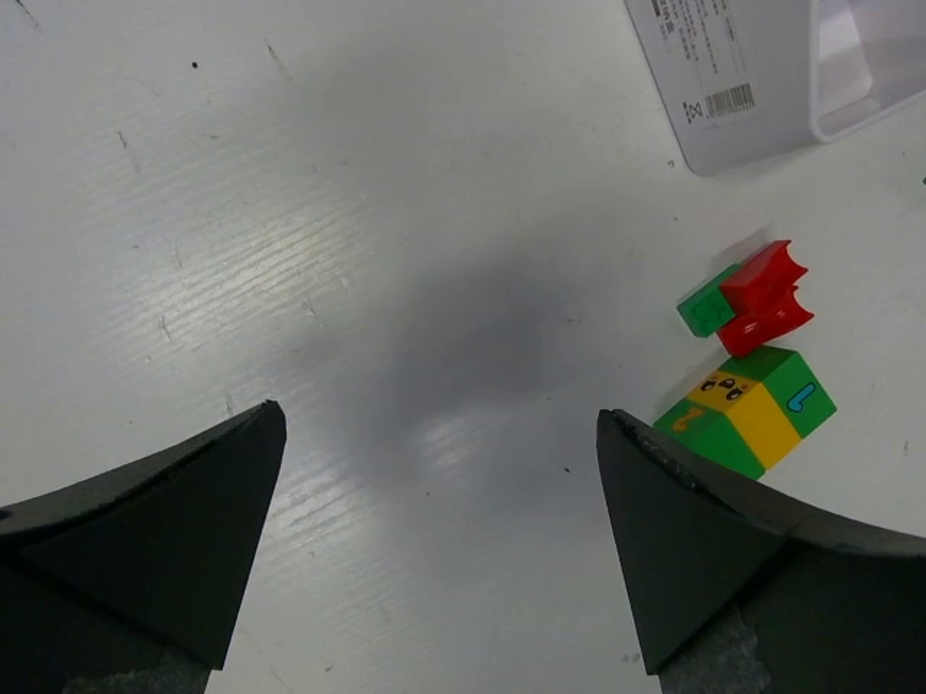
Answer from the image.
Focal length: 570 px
Would the green brick seen at (709,434) sit on the right once the photo is rotated through 180 degrees?
Answer:
no
Of two statements, 'the yellow brick seen at (757,415) is left of the centre' and 'the yellow brick seen at (757,415) is right of the centre', which is true, the first or the second?
Answer:
the second
Would turning the camera to the right make the yellow brick seen at (757,415) drift toward the edge of the frame?
Answer:
no
